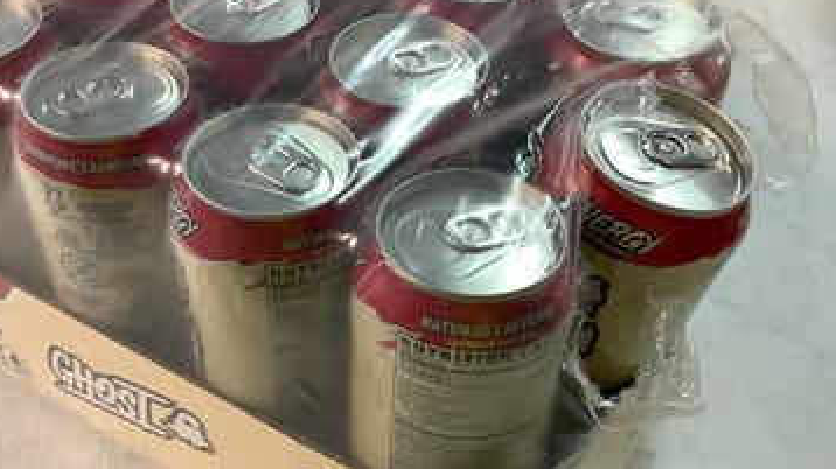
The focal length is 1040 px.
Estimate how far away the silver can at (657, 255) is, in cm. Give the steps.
Endpoints: (624, 82), (624, 388)
True size ≈ 11.5 cm
Size in pixels = 388 - 82 = 306 px
Distance = focal length · true size / size in pixels = 1040 · 11.5 / 306 = 39.1 cm
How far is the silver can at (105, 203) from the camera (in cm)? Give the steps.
Endpoints: (137, 42), (129, 343)
True size ≈ 11.5 cm
Size in pixels = √((137 - 129)² + (343 - 42)²) = 301 px
Distance = focal length · true size / size in pixels = 1040 · 11.5 / 301 = 39.7 cm
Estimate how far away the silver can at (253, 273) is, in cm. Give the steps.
Endpoints: (274, 101), (259, 414)
True size ≈ 11.2 cm
Size in pixels = √((274 - 259)² + (414 - 101)²) = 313 px
Distance = focal length · true size / size in pixels = 1040 · 11.2 / 313 = 37.2 cm
